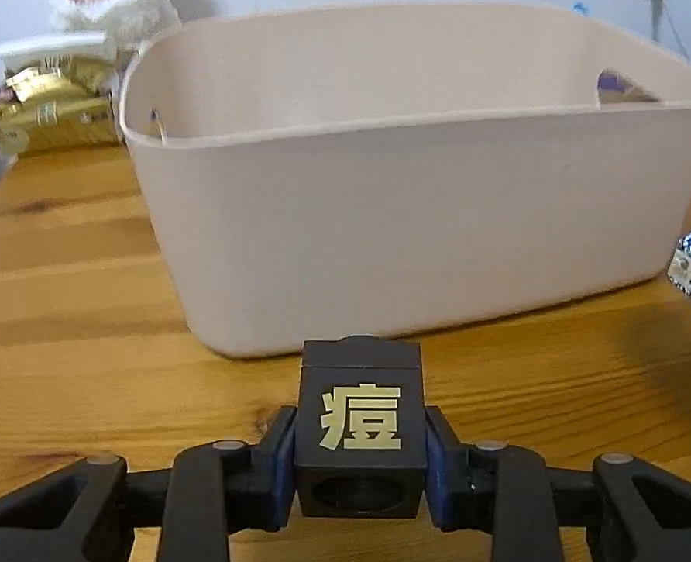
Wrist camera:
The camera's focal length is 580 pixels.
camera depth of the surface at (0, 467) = 8.7 in
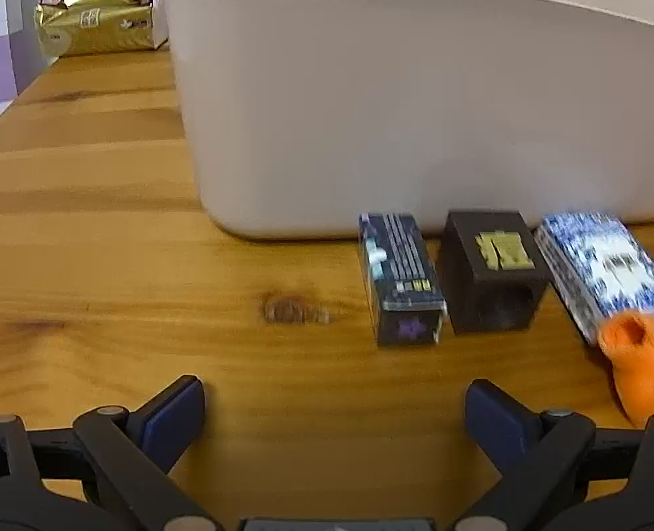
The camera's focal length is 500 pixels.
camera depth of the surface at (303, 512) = 5.3 in
